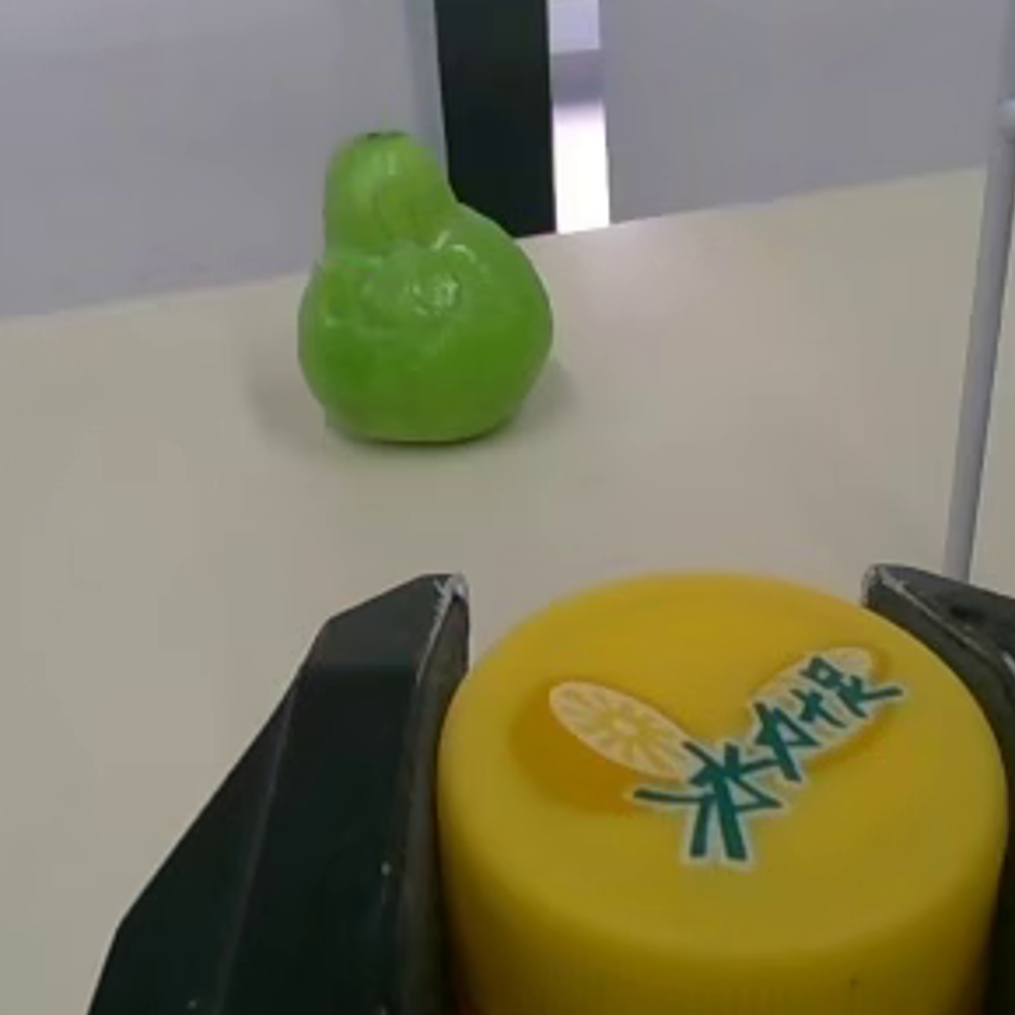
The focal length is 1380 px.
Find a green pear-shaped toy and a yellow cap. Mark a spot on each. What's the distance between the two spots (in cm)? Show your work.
Green pear-shaped toy: at (421, 309), depth: about 38.5 cm
Yellow cap: at (726, 796), depth: about 7.0 cm
Difference across the image: about 7.9 cm
Depth difference = 38.5 - 7.0 = 31.5 cm
Total distance = sqrt(difference across the image^2 + depth difference^2) = sqrt(7.9^2 + 31.5^2) = 32.5 cm
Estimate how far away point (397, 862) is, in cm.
6.2
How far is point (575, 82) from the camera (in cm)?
68.8
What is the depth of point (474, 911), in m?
0.068
